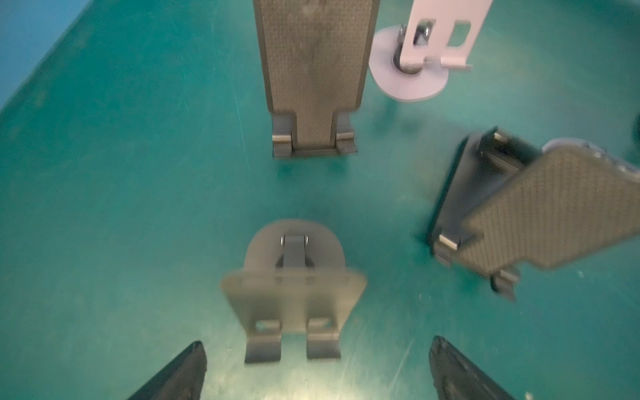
Input: Which has the larger distance to the camera, the point at (x=53, y=288) or the point at (x=455, y=115)?
Output: the point at (x=455, y=115)
Input: Which has the larger distance to the camera, the point at (x=485, y=56) or the point at (x=340, y=245)?
Output: the point at (x=485, y=56)
Input: Which has the larger distance to the camera, the point at (x=424, y=52) or the point at (x=553, y=35)?
Output: the point at (x=553, y=35)
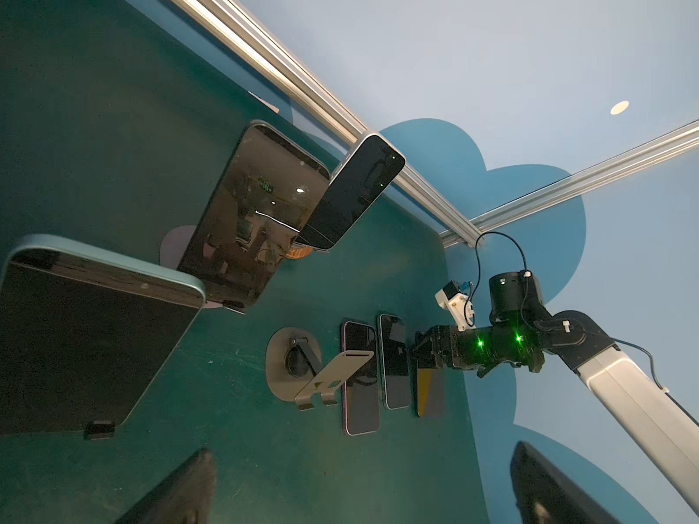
Input: Which has the larger distance to the camera, the point at (x=51, y=430) or the point at (x=607, y=18)?
Output: the point at (x=607, y=18)
Input: Which has the larger distance to the camera, the point at (x=49, y=318) or the point at (x=559, y=459)?
Output: the point at (x=559, y=459)
Input: Which has the larger distance to the camera, the point at (x=602, y=324) or the point at (x=477, y=387)?
Output: the point at (x=477, y=387)
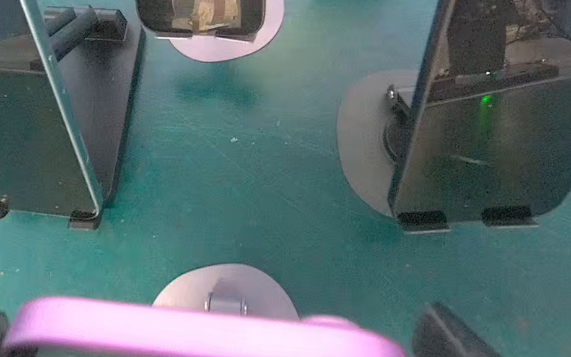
Input: Which has the larger distance to the camera, the point at (x=301, y=2) or the point at (x=531, y=93)?
Output: the point at (x=301, y=2)
Input: Which has the larger distance to the camera, the point at (x=108, y=38) or the point at (x=523, y=18)?
Output: the point at (x=108, y=38)
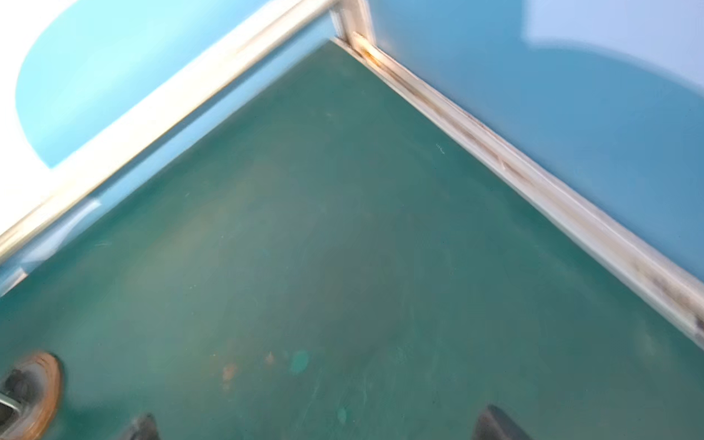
Input: Which has the larger distance to the camera, the point at (x=269, y=204) or the point at (x=544, y=372)?
Output: the point at (x=269, y=204)
Input: Which has the larger distance to the camera, the point at (x=690, y=74) or the point at (x=184, y=235)?
Output: the point at (x=184, y=235)
